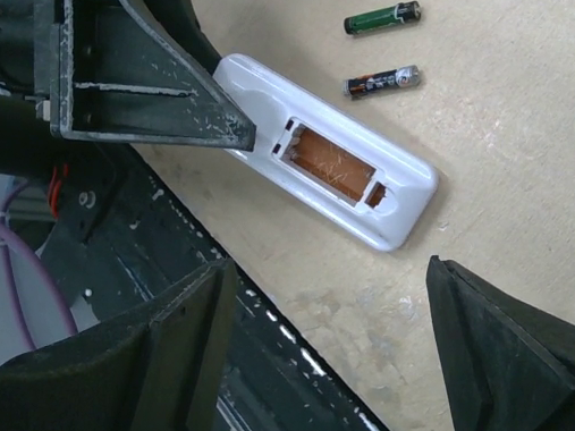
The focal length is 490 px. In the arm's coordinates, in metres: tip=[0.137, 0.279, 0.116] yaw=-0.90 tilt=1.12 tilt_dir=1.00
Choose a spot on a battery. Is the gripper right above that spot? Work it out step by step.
Battery: pixel (400, 14)
Going straight down, the gripper lands at: (453, 265)
Gap right in the image ≈ -0.017 m
Gap up in the image ≈ 0.128 m
Image right, in the arm's axes = (cos(yaw), sin(yaw)) = (cos(-0.90), sin(-0.90)) = (0.622, -0.783)
Image up, in the arm's axes = (-sin(yaw), cos(yaw)) = (0.783, 0.622)
Move = gap right × image right + gap up × image up = -0.017 × (0.622, -0.783) + 0.128 × (0.783, 0.622) = (0.090, 0.093) m
Target = tip + move = (0.137, 0.279) + (0.090, 0.093) = (0.227, 0.372) m
Length of the move = √(0.090² + 0.093²) = 0.129 m
Lined up (within 0.02 m)? 0.129 ≥ 0.02, so no
